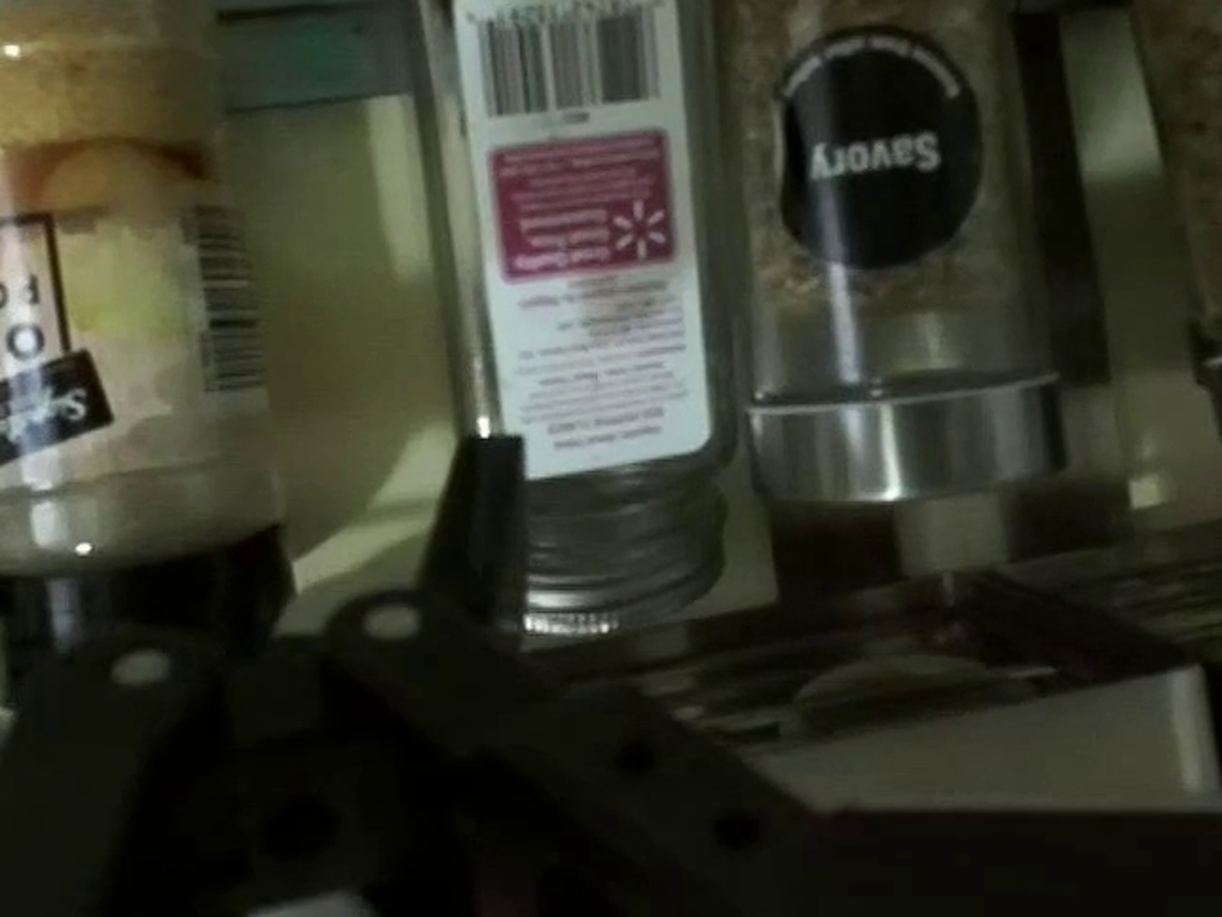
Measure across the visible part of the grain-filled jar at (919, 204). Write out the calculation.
Physical size ≈ 3.8 cm
Edge pixels: (745, 218), (1026, 196)
Apparent size = sqrt((1026 - 745)^2 + (218 - 196)^2) = 282 px
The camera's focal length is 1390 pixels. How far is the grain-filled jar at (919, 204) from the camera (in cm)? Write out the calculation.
Depth = focal length * physical size / apparent size = 1390 * 3.8 / 282 = 18.7 cm
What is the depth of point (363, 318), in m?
0.24
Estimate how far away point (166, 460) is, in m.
0.19
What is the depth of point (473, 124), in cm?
18.5
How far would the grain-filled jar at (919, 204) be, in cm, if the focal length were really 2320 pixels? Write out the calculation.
Depth = focal length * physical size / apparent size = 2320 * 3.8 / 282 = 31.3 cm
